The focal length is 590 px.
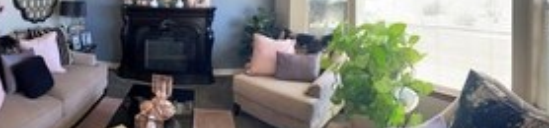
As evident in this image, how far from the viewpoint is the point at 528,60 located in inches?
110

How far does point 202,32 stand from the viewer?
607 centimetres

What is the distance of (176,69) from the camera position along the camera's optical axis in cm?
624

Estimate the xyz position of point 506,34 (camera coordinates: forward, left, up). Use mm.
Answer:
(2931, -1185, 150)

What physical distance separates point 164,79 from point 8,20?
2.72 metres

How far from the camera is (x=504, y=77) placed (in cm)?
297

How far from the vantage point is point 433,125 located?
2.01 metres

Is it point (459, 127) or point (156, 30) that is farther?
point (156, 30)

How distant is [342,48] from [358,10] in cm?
176

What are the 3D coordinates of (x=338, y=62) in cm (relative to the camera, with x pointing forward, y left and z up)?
(277, -31, 1)

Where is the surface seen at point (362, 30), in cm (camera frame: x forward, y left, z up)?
(253, -38, 14)

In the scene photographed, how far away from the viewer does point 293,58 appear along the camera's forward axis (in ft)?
14.7

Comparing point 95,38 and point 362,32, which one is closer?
point 362,32

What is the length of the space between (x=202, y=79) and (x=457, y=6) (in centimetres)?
329

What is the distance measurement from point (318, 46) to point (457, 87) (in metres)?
1.51

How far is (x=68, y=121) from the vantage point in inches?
161

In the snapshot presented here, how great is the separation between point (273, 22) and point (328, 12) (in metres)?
0.98

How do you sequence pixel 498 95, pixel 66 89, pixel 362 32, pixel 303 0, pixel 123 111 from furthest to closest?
pixel 303 0, pixel 66 89, pixel 123 111, pixel 362 32, pixel 498 95

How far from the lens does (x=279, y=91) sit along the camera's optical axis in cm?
410

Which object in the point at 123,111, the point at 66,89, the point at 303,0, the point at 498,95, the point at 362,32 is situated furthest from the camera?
the point at 303,0

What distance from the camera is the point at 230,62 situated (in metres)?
6.26

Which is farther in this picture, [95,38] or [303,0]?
[95,38]

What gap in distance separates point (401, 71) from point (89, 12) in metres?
4.47
